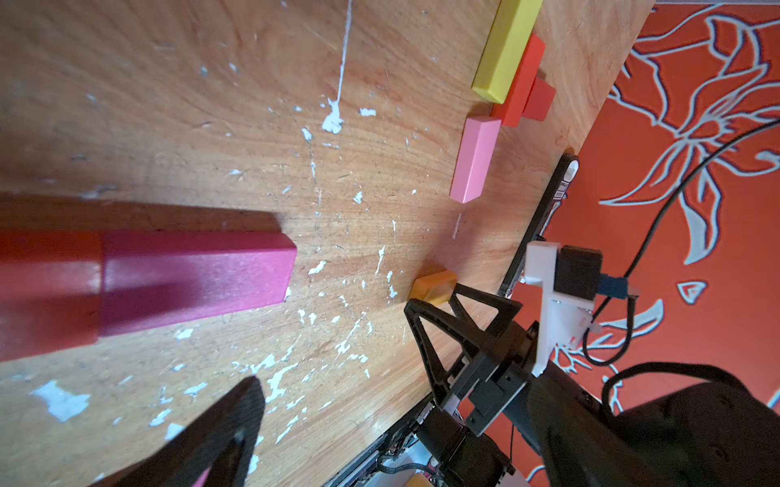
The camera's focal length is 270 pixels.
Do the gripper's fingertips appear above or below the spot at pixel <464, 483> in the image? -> Above
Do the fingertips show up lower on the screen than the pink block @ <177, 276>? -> Yes
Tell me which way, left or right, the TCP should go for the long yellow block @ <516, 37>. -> Right
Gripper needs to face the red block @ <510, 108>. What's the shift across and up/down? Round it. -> Right 9 cm and up 7 cm
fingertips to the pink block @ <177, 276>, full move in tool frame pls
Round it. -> Left 7 cm, up 4 cm and forward 1 cm
